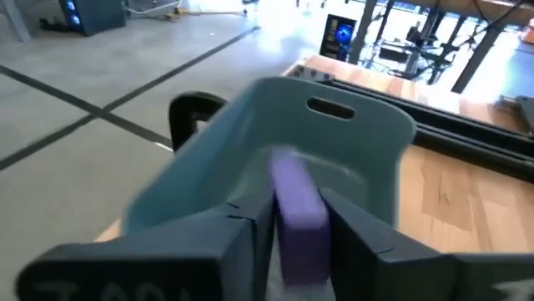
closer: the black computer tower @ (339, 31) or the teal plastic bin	the teal plastic bin
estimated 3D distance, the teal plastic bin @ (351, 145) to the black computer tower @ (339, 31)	213.4 cm
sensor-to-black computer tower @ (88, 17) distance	241.1 cm
